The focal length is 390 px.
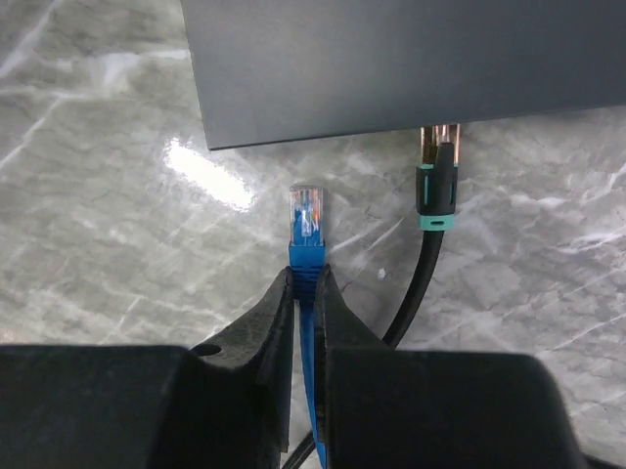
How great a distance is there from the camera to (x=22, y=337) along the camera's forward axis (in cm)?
16.7

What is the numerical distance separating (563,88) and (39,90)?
0.170m

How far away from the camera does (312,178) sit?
140mm

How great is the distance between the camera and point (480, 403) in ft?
0.101

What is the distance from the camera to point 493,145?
13.4 centimetres

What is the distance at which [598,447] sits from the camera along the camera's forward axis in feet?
0.548

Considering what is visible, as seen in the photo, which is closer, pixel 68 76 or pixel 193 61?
pixel 193 61

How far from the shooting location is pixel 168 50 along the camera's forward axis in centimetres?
13.0

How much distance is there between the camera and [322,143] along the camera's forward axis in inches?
5.38

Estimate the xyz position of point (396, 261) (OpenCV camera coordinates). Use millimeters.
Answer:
(29, 11, 148)

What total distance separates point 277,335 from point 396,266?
0.243 ft

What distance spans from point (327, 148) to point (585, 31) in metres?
0.080

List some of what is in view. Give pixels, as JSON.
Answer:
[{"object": "thin blue cable", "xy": [305, 256]}, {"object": "thin black cable", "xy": [423, 275]}]

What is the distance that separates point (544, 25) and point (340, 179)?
0.242 feet

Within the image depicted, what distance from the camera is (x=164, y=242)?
0.151 m

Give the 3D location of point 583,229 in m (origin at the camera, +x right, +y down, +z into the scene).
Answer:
(0.097, -0.001, 0.140)

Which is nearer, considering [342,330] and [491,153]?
[342,330]

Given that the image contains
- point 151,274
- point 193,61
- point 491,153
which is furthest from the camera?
point 151,274
